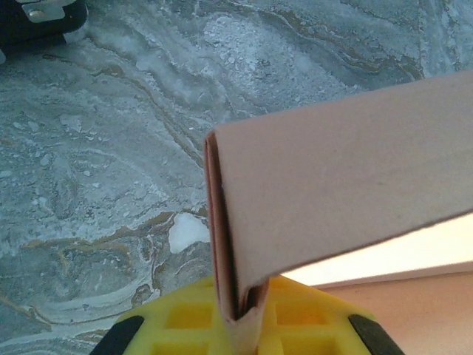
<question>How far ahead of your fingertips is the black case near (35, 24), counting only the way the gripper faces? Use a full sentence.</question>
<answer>In the pointing direction, the distance still to close between the jaws and the black case near (35, 24) is 2.5 in.</answer>
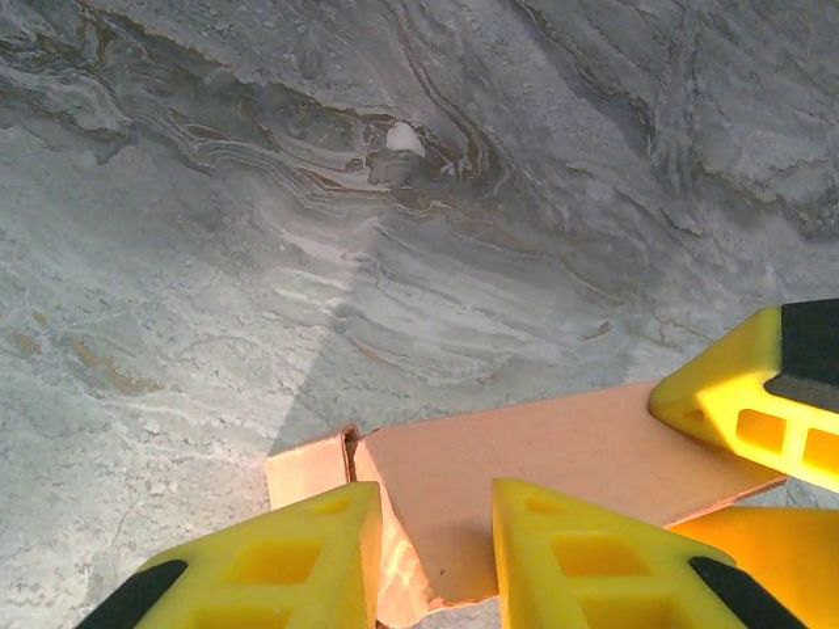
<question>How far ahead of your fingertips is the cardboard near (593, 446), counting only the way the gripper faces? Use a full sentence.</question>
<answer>In the pointing direction, the distance still to close between the jaws and the cardboard near (593, 446) is 1.3 in.</answer>
